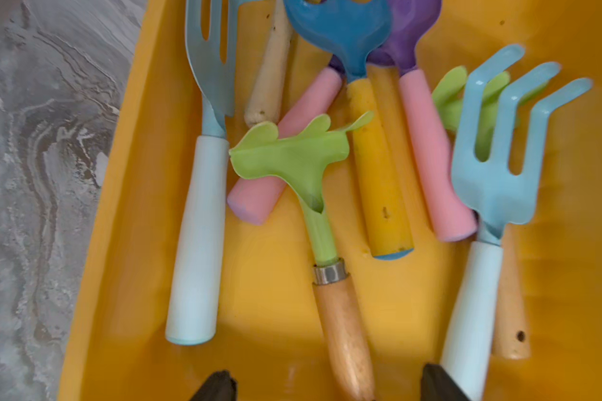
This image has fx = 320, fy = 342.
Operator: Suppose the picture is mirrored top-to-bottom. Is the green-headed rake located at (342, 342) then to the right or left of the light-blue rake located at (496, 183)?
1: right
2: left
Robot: 2
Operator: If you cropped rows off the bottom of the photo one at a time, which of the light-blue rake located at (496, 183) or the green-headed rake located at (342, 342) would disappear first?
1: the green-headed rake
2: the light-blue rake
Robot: 1
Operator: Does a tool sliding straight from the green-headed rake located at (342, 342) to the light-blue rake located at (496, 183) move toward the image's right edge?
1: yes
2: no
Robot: 1
